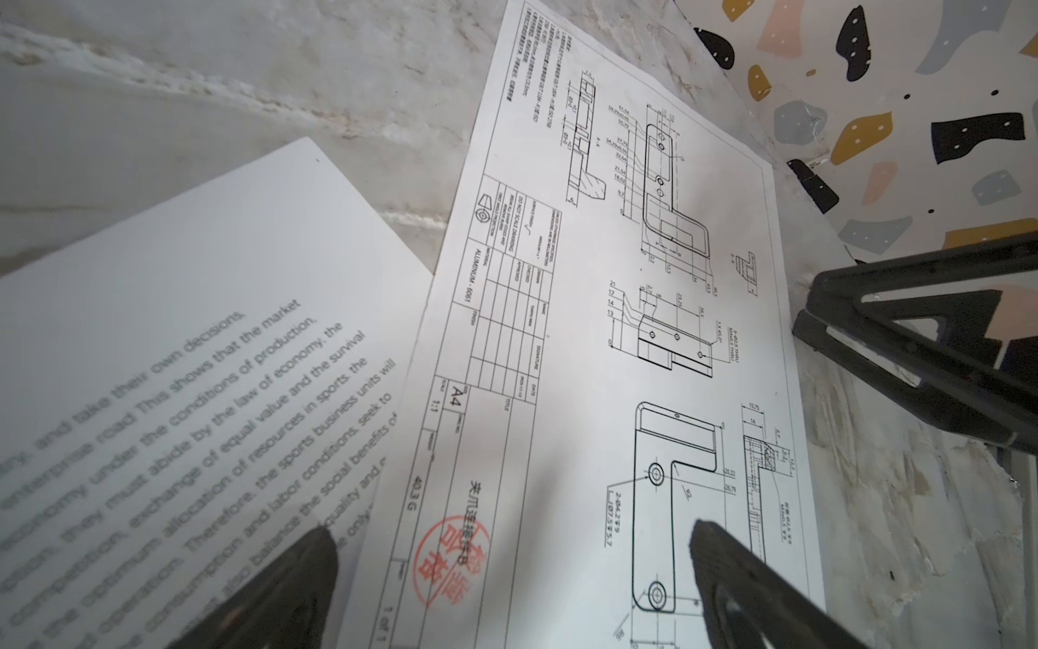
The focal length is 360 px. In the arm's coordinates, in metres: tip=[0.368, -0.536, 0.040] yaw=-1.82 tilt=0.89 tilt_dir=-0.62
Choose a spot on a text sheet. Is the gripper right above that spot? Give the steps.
Text sheet: pixel (197, 337)
Going straight down, the gripper lands at: (479, 540)
Offset right in the picture ≈ -0.082 m
Offset up in the picture ≈ 0.052 m
Picture right, in the arm's axes = (cos(yaw), sin(yaw)) = (cos(-1.82), sin(-1.82)) = (-0.247, -0.969)
Picture up, in the arm's axes = (-sin(yaw), cos(yaw)) = (0.969, -0.247)
Move = offset right × picture right + offset up × picture up = -0.082 × (-0.247, -0.969) + 0.052 × (0.969, -0.247) = (0.071, 0.067) m
Target = tip + move = (0.368, -0.536) + (0.071, 0.067) = (0.439, -0.469) m
Length of the move = √(0.071² + 0.067²) = 0.098 m
Lined up (within 0.02 m)? 0.098 ≥ 0.02, so no
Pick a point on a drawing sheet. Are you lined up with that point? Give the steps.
Drawing sheet: pixel (617, 282)
Going straight down, the gripper lands at: (479, 540)
Offset right in the picture ≈ 0.064 m
Offset up in the picture ≈ 0.097 m
Picture right, in the arm's axes = (cos(yaw), sin(yaw)) = (cos(-1.82), sin(-1.82)) = (-0.247, -0.969)
Picture up, in the arm's axes = (-sin(yaw), cos(yaw)) = (0.969, -0.247)
Move = offset right × picture right + offset up × picture up = 0.064 × (-0.247, -0.969) + 0.097 × (0.969, -0.247) = (0.078, -0.086) m
Target = tip + move = (0.368, -0.536) + (0.078, -0.086) = (0.446, -0.622) m
Length of the move = √(0.078² + (-0.086)²) = 0.116 m
Lined up (within 0.02 m)? 0.116 ≥ 0.02, so no
